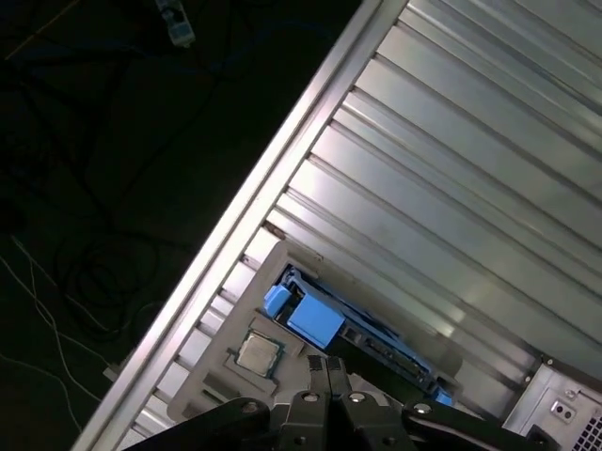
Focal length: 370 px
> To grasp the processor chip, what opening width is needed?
3.6 centimetres
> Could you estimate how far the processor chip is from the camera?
34.7 centimetres
